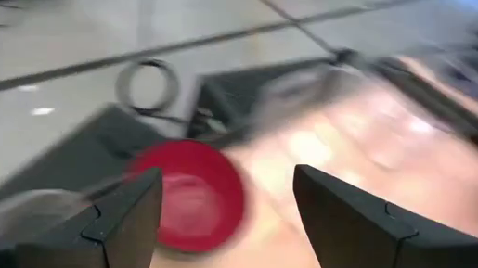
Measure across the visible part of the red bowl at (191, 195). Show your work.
Physical size ≈ 10.5 cm
Edge pixels: (171, 142), (216, 249)
Apparent size = √((216 - 171)² + (249 - 142)²) = 116 px
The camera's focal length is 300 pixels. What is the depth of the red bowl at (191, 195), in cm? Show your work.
Distance = focal length · physical size / apparent size = 300 · 10.5 / 116 = 27.2 cm
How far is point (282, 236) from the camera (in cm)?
32.4
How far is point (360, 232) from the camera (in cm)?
6.8
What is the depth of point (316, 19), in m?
2.738
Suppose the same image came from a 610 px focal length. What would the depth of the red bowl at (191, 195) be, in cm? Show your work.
Distance = focal length · physical size / apparent size = 610 · 10.5 / 116 = 55.2 cm
